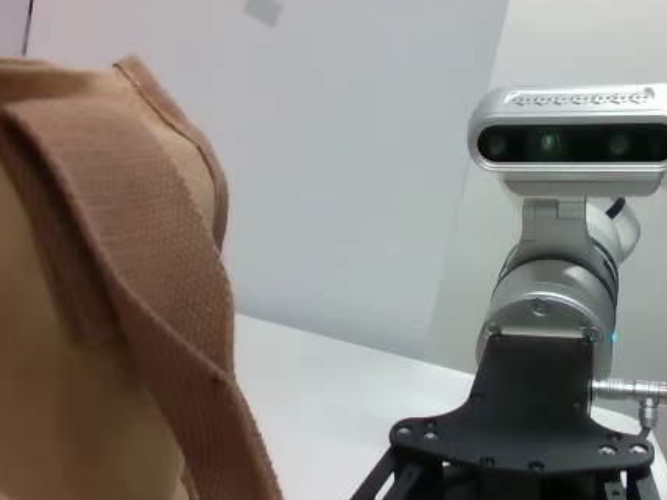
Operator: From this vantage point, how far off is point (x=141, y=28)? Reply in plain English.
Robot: I'd say 32.4 inches.
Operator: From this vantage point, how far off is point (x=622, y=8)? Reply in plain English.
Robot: I'd say 71.9 inches.
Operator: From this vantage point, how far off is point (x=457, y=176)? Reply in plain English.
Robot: I'd say 32.4 inches.
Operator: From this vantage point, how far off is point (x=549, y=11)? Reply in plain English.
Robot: I'd say 72.6 inches.
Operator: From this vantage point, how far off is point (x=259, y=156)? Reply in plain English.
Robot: I'd say 32.9 inches.
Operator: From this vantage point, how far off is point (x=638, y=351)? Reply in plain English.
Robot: I'd say 82.0 inches.
